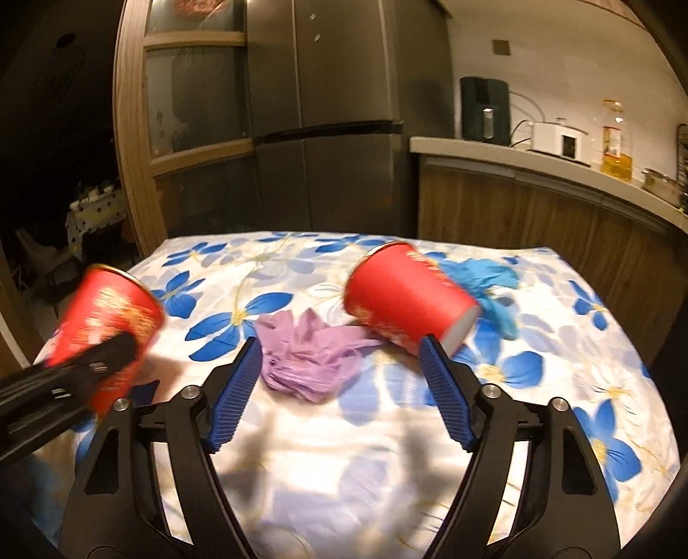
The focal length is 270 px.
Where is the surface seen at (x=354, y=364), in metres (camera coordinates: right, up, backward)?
(0.009, -0.058, -0.161)

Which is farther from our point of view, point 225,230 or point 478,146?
point 225,230

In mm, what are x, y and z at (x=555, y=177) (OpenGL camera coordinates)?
(597, 267, -508)

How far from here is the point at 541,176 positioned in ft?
1.76

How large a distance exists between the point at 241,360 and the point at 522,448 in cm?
16.3

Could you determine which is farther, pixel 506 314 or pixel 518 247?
pixel 518 247

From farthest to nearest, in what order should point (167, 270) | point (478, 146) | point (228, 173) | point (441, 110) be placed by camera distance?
point (228, 173)
point (441, 110)
point (478, 146)
point (167, 270)

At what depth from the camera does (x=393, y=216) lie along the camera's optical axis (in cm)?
78.0

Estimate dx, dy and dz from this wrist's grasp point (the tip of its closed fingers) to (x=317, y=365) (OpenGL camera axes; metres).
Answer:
(-0.016, -0.020, -0.024)

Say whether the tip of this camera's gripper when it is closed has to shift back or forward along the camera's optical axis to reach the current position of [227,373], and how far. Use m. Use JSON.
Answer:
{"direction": "back", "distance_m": 0.047}

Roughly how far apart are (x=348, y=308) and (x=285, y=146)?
0.92 metres

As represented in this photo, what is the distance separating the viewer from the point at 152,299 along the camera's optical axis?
0.435ft

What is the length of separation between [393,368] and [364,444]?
61 mm

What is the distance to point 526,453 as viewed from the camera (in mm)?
97

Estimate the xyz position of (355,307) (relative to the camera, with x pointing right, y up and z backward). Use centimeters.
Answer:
(1.1, -2.5, -19.3)

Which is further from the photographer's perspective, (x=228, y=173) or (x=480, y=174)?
(x=228, y=173)

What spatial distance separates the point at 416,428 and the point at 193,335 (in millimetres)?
196

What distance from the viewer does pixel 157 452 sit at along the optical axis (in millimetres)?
104

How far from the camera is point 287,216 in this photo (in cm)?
109.1

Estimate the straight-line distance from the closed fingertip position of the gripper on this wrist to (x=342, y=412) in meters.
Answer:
0.05

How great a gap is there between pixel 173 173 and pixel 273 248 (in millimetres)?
860

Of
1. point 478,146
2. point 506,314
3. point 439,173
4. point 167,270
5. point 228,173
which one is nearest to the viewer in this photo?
point 506,314

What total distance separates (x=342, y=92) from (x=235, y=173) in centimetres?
68.1

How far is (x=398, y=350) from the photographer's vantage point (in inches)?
7.38

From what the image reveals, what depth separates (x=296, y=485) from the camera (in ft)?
0.34

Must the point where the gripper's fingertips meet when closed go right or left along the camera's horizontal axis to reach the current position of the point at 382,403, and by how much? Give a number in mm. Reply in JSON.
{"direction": "right", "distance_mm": 25}

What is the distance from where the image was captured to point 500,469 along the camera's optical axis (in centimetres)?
3.9
